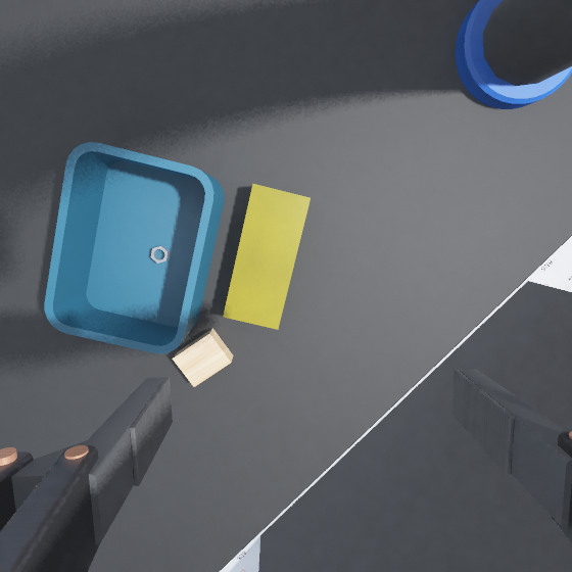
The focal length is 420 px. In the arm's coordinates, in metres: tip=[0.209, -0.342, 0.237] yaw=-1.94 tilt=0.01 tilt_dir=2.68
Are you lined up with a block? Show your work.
Block: at (266, 256)
Where the gripper would land: (291, 285)
Error right in the picture ≈ -0.021 m
Error up in the picture ≈ 0.028 m
Picture right, in the arm's axes = (cos(yaw), sin(yaw)) = (cos(-1.94), sin(-1.94)) = (-0.361, -0.933)
Picture up, in the arm's axes = (-sin(yaw), cos(yaw)) = (0.933, -0.361)
Move = error right × picture right + error up × picture up = -0.021 × (-0.361, -0.933) + 0.028 × (0.933, -0.361) = (0.034, 0.009) m
Target = tip + move = (0.209, -0.342) + (0.034, 0.009) = (0.243, -0.333) m
Distance to move = √(0.034² + 0.009²) = 0.035 m
Lined up (within 0.02 m)? 0.035 ≥ 0.02, so no
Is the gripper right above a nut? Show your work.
Nut: at (154, 254)
Where the gripper would land: (291, 285)
Error right in the picture ≈ -0.113 m
Error up in the picture ≈ 0.030 m
Picture right, in the arm's axes = (cos(yaw), sin(yaw)) = (cos(-1.94), sin(-1.94)) = (-0.361, -0.933)
Picture up, in the arm's axes = (-sin(yaw), cos(yaw)) = (0.933, -0.361)
Move = error right × picture right + error up × picture up = -0.113 × (-0.361, -0.933) + 0.030 × (0.933, -0.361) = (0.069, 0.095) m
Target = tip + move = (0.209, -0.342) + (0.069, 0.095) = (0.278, -0.247) m
Distance to move = √(0.069² + 0.095²) = 0.117 m
Lined up (within 0.02 m)? 0.117 ≥ 0.02, so no
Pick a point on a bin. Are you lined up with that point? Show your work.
Bin: at (121, 242)
Where the gripper would land: (291, 285)
Error right in the picture ≈ -0.142 m
Error up in the picture ≈ 0.039 m
Picture right, in the arm's axes = (cos(yaw), sin(yaw)) = (cos(-1.94), sin(-1.94)) = (-0.361, -0.933)
Picture up, in the arm's axes = (-sin(yaw), cos(yaw)) = (0.933, -0.361)
Move = error right × picture right + error up × picture up = -0.142 × (-0.361, -0.933) + 0.039 × (0.933, -0.361) = (0.088, 0.118) m
Target = tip + move = (0.209, -0.342) + (0.088, 0.118) = (0.297, -0.224) m
Distance to move = √(0.088² + 0.118²) = 0.147 m
Lined up (within 0.02 m)? 0.147 ≥ 0.02, so no
